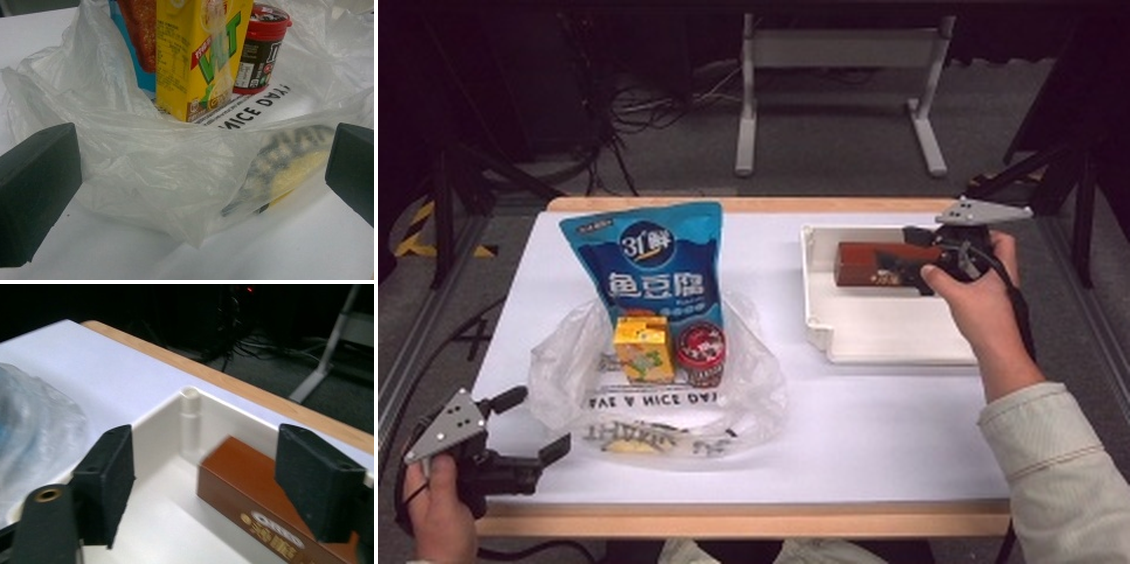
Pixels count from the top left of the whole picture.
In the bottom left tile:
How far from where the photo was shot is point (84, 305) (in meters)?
1.229

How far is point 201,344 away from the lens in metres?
1.674

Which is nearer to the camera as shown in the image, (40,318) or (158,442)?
(158,442)

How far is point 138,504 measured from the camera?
256mm

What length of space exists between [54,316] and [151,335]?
56.2 centimetres

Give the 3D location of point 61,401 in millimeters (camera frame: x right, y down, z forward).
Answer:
(-173, -31, 346)

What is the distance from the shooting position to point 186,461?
0.293 meters

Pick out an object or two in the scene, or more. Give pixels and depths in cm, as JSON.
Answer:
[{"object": "white tray", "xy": [159, 429], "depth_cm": 25.2}, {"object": "brown box", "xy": [251, 499], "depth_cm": 20.2}]

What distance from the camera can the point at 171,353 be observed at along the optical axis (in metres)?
0.505

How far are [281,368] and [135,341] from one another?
1324 mm

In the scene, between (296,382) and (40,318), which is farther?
(296,382)

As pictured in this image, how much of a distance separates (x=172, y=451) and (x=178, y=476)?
0.096 feet

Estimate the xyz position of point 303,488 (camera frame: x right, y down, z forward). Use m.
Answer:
(0.038, 0.021, 0.082)

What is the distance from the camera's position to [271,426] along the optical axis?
0.727 ft

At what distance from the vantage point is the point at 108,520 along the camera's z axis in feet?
0.228

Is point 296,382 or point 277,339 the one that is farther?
point 277,339

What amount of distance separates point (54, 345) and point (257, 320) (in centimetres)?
176.2

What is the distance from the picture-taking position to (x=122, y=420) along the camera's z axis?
0.350m
